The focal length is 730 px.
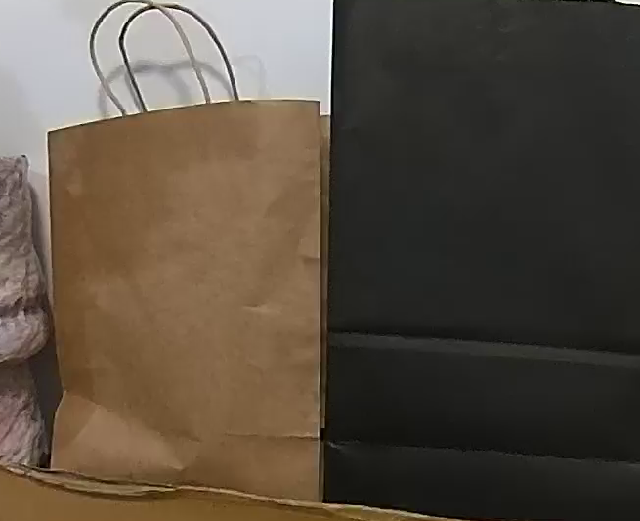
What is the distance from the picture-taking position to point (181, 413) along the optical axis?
0.465 metres

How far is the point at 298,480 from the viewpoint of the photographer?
0.450 metres

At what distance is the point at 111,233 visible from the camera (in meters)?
0.490

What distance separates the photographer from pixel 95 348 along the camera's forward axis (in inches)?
19.51

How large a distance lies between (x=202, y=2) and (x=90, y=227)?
7.34 inches

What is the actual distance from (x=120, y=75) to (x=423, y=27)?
247 mm

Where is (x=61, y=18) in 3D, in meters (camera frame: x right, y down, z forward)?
(-0.198, -0.203, 0.534)

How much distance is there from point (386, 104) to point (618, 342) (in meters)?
0.182

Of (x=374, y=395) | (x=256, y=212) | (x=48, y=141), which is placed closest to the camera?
(x=374, y=395)

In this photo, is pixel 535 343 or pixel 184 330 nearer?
pixel 535 343

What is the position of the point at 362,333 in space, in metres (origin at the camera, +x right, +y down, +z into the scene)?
(0.024, 0.041, 0.407)

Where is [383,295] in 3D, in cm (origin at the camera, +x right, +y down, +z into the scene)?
(3.5, 1.9, 40.4)

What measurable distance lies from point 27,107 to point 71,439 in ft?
0.881

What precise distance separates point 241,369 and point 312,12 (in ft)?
0.844

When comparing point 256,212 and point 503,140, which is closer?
point 503,140

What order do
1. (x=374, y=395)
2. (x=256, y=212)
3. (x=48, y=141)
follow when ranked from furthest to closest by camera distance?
1. (x=48, y=141)
2. (x=256, y=212)
3. (x=374, y=395)

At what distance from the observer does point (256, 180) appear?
46.1 cm

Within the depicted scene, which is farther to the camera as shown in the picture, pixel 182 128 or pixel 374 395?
pixel 182 128

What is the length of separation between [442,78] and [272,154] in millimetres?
124

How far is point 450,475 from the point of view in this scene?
0.401 metres

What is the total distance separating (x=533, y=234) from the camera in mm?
386

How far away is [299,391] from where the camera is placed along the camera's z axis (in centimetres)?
45.3

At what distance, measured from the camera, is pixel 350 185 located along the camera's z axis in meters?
0.403
